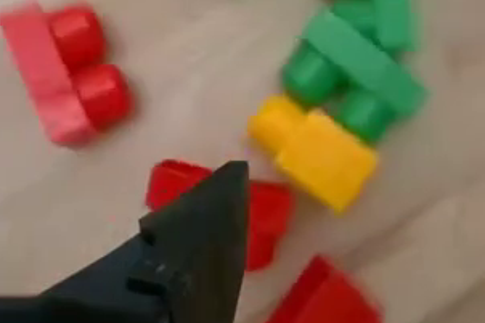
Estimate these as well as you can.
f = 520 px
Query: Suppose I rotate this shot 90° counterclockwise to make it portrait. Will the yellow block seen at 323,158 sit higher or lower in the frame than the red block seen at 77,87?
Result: higher
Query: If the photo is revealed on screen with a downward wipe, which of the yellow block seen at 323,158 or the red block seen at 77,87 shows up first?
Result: the red block
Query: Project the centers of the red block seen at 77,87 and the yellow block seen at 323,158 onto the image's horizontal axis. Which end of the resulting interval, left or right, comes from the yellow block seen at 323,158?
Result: right
